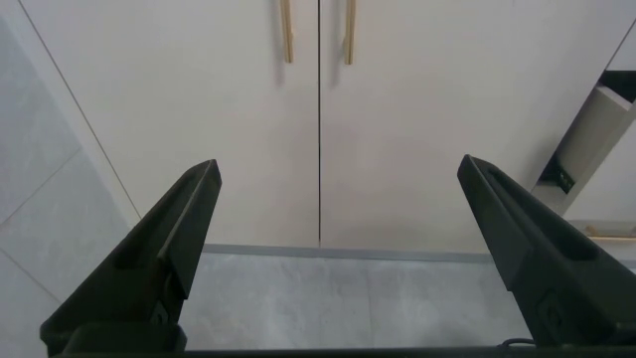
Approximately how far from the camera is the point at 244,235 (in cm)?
69.9

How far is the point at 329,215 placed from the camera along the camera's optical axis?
644mm

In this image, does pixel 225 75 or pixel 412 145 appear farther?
pixel 412 145

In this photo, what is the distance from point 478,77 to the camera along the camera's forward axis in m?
0.441

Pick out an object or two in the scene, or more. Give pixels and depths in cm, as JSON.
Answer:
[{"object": "cupboard doors", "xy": [417, 129], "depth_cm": 50.2}]

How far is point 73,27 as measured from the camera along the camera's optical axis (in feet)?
1.396

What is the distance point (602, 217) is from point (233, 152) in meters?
0.645

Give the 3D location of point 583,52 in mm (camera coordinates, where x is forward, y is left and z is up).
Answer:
(413, -344, 166)

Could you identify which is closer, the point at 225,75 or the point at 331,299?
the point at 225,75

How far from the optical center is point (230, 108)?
1.621ft

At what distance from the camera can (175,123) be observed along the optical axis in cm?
51.8

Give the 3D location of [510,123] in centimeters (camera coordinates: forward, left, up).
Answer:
(48.8, -29.3, 8.8)

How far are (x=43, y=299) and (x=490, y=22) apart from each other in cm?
74.7

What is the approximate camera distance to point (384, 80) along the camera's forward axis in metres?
0.450

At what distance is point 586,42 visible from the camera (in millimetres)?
404

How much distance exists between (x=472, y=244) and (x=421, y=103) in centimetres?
37.0

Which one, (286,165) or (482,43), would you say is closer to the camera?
(482,43)

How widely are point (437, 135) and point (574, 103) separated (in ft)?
0.628
